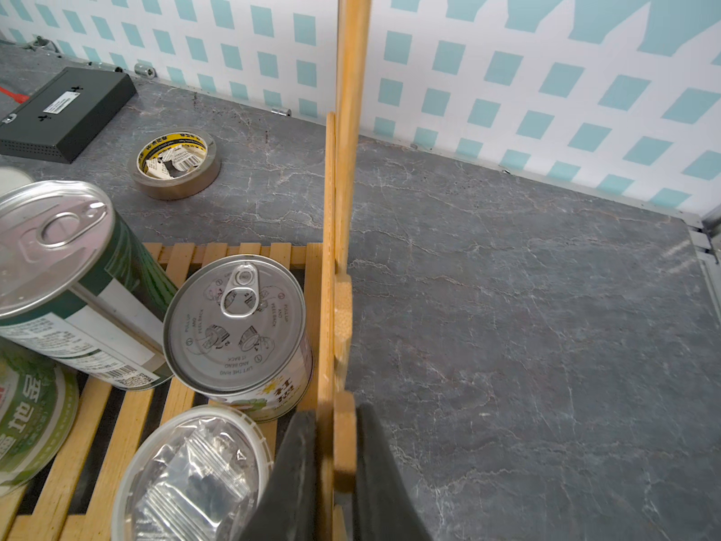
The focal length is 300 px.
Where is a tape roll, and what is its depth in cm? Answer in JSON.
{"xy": [174, 166], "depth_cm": 36.3}
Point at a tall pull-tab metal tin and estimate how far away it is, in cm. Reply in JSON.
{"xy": [237, 352], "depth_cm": 15.3}
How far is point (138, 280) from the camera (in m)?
0.17
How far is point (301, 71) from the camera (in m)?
0.43
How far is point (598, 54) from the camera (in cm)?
31.1
